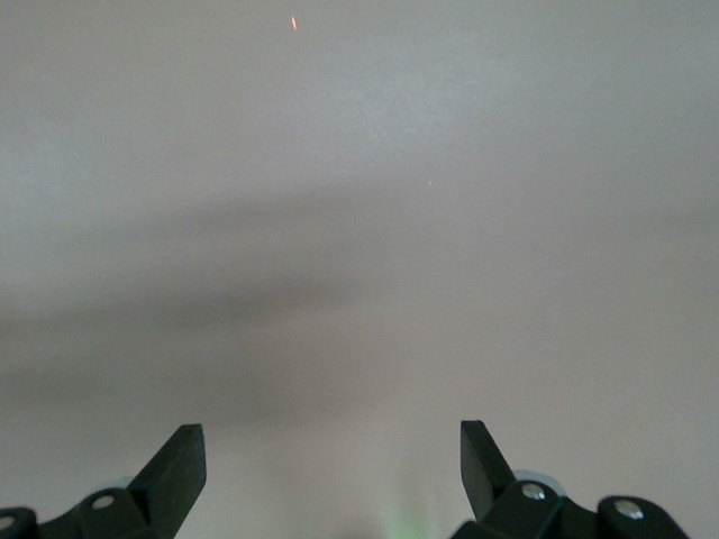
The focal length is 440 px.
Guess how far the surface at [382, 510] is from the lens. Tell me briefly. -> That's 64.9cm.
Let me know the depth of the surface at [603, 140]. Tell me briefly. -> I'd estimate 51.4cm.
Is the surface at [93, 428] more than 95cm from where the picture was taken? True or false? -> false
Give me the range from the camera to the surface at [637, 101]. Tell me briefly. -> Close to 50.3cm.
